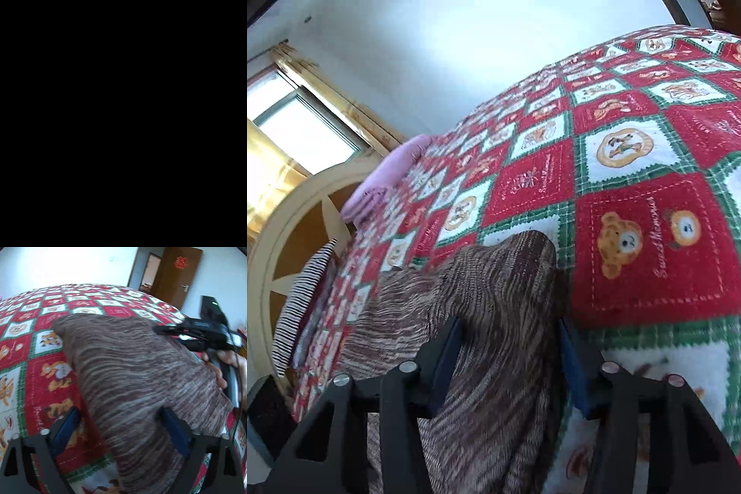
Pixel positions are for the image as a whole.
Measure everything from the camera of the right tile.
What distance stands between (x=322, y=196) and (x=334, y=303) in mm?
894

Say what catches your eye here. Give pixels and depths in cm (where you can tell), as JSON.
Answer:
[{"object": "pink folded cloth", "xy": [383, 183], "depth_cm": 96.5}, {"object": "round cream headboard", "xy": [265, 247]}, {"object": "striped pillow", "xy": [303, 297]}]

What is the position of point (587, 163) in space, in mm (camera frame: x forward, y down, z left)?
(171, -68, -75)

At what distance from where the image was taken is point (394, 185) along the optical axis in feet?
3.232

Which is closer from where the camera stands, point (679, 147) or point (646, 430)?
point (646, 430)

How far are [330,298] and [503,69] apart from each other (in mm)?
1835

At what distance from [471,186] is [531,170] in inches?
4.25

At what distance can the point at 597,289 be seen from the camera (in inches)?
4.40

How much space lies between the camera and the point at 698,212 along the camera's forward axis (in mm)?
90

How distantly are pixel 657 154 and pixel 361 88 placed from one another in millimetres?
2295

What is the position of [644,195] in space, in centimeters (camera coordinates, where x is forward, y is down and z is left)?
(12.1, -3.3, -9.2)

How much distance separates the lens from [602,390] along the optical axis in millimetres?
61

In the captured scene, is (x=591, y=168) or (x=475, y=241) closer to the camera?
(x=591, y=168)

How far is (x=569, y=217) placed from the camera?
152 mm

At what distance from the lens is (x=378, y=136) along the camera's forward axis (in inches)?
58.03

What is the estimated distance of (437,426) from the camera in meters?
0.092

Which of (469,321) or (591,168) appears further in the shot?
(591,168)

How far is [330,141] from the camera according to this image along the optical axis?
4.537 feet
